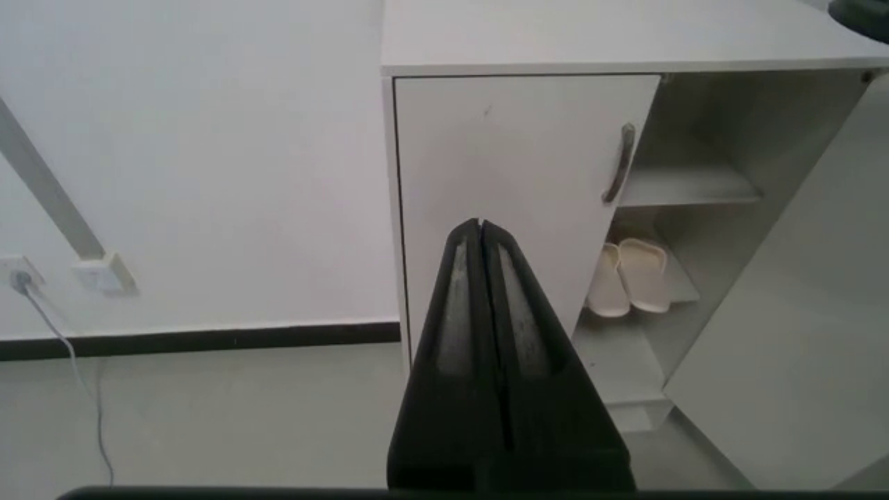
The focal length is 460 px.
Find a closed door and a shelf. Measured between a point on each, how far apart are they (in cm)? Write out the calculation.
Closed door: pixel (514, 153), depth ≈ 42.7 cm
Shelf: pixel (686, 188), depth ≈ 59.8 cm
Difference in the image plane ≈ 25.3 cm
Depth difference = 59.8 - 42.7 = 17.1 cm
Straight-line distance = √(difference in the image plane² + depth difference²) = √(25.3² + 17.1²) = 30.5 cm
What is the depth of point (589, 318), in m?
0.932
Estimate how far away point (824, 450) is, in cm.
58.7
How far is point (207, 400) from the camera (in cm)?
93.5
